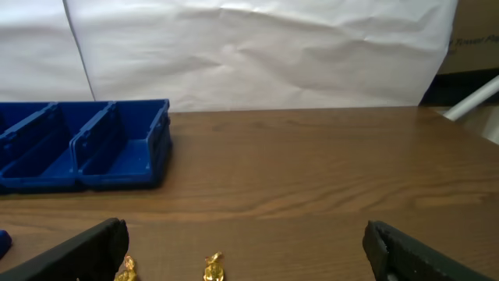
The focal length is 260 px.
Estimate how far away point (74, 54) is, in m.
0.515
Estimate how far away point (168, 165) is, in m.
0.419
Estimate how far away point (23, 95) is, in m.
0.548
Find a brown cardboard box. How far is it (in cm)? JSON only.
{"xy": [473, 45], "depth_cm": 61.1}
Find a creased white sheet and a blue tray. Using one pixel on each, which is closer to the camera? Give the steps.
Creased white sheet: pixel (221, 55), depth ≈ 54.6 cm
Blue tray: pixel (79, 145), depth ≈ 33.4 cm
Comparison: 33.4 < 54.6
Closer: blue tray
